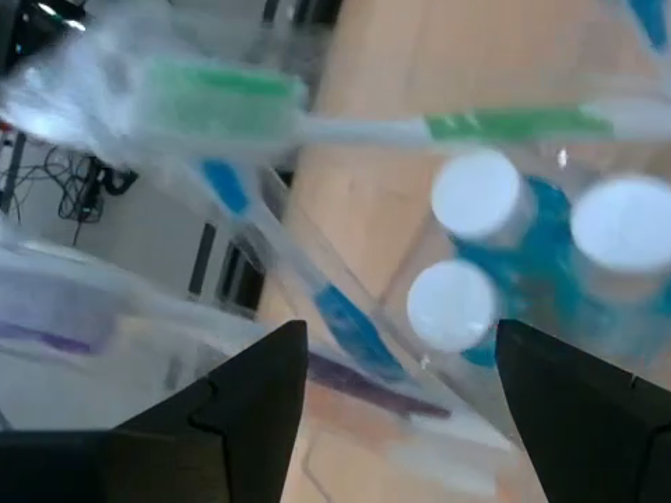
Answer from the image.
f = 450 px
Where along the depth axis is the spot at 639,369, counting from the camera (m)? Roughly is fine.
0.16 metres

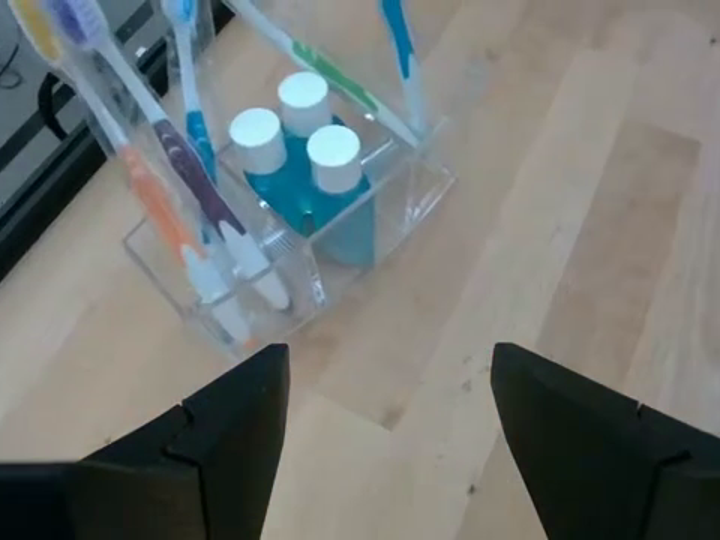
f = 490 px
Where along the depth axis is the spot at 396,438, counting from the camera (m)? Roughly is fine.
0.24 metres

